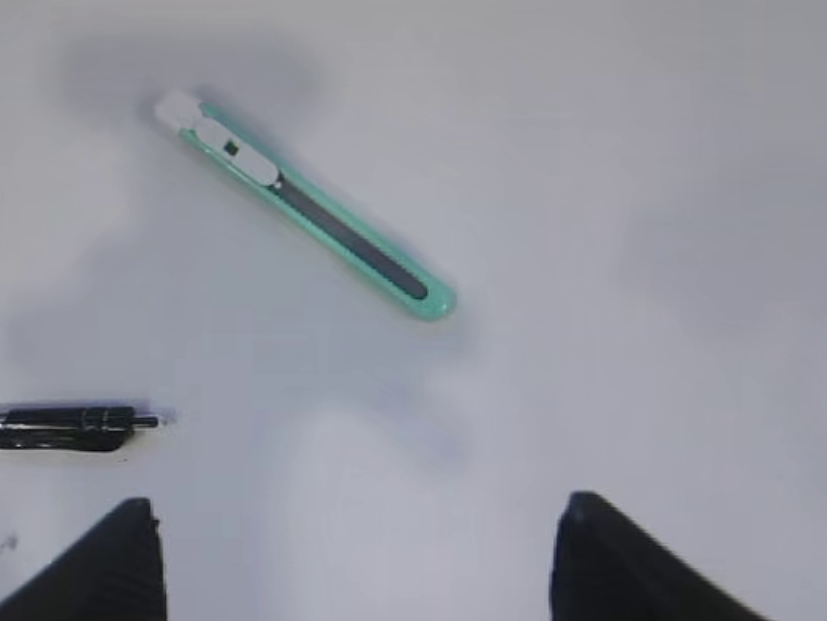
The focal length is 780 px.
1. How far away along the pointing direction is the pen at <7, 428> from the gripper fingertips? Use a full sentence.
The axial distance from the jaws to the pen at <7, 428> is 14.5 cm.
2. Relative to my fingertips, how far to the side is the green knife at <306, 207>? Use a full sentence.
Centering the tool tip on the green knife at <306, 207> calls for a sideways translation of 1.4 cm left.
3. Where does the pen at <7, 428> sit laterally compared with the fingertips? Use a full sentence.
In the left-right direction, the pen at <7, 428> is displaced from the claw by 11.9 cm left.
